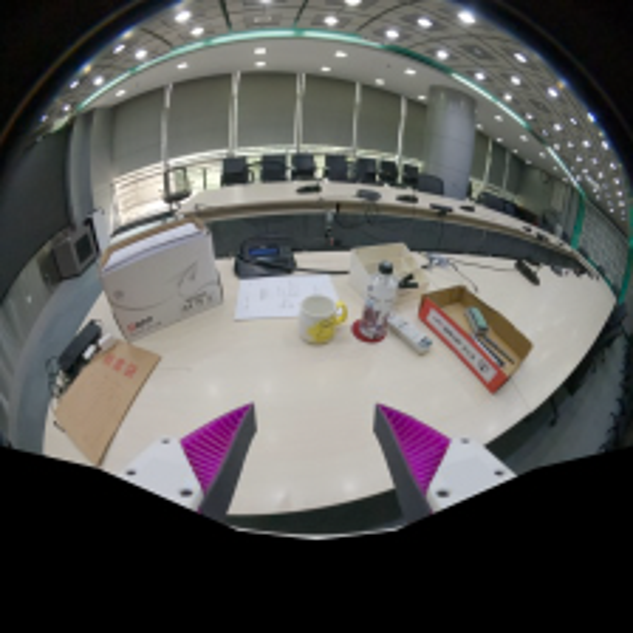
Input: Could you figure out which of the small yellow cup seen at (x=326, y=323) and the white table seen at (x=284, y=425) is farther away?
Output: the small yellow cup
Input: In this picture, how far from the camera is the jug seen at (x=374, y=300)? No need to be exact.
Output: 53 cm
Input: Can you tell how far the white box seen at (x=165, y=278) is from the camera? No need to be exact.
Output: 51 cm
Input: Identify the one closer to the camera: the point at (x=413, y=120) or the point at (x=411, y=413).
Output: the point at (x=411, y=413)
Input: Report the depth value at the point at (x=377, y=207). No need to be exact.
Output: 188 cm
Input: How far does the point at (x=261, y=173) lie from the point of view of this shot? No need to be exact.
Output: 400 cm
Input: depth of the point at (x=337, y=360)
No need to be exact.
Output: 55 cm
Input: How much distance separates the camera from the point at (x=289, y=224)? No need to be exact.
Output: 210 cm
